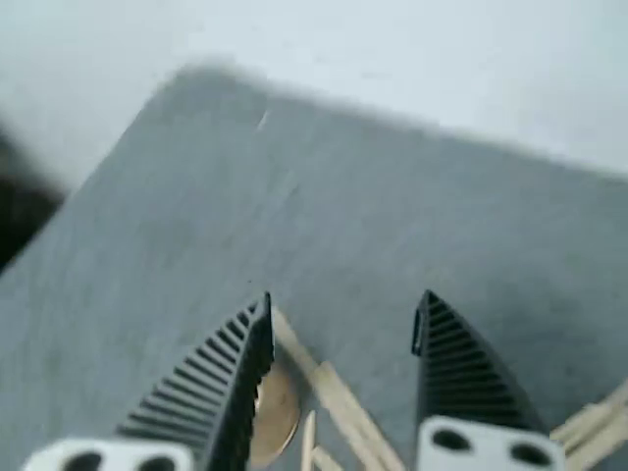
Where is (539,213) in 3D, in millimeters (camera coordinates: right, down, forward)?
(193, -14, 369)

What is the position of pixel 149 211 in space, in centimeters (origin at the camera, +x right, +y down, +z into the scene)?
(-14.2, -1.8, 41.0)

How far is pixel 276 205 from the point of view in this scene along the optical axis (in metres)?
0.39

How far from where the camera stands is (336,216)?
1.242 ft

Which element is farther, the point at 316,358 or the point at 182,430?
the point at 316,358

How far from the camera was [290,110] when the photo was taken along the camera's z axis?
0.44 metres

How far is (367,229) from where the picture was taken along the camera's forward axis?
37.2 centimetres

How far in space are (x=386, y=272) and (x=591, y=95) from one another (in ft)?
0.75

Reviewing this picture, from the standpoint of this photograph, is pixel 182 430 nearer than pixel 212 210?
Yes

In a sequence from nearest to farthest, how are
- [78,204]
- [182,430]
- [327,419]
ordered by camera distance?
[182,430]
[327,419]
[78,204]

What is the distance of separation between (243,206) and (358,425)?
0.659 ft

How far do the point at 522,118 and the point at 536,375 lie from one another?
22.6 cm

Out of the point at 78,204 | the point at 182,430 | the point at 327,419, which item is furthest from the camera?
the point at 78,204

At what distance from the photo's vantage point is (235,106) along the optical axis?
45.5cm

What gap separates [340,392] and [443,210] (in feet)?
0.56

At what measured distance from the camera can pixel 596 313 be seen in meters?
0.34

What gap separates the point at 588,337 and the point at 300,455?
0.23 metres

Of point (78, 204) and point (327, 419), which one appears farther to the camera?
point (78, 204)

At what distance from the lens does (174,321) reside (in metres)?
0.36

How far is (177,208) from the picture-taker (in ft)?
1.34

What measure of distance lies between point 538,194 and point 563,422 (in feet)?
0.58

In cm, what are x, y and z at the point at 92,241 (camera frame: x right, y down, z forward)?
(-19.1, 1.0, 40.3)

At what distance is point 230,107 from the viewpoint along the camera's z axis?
455 millimetres
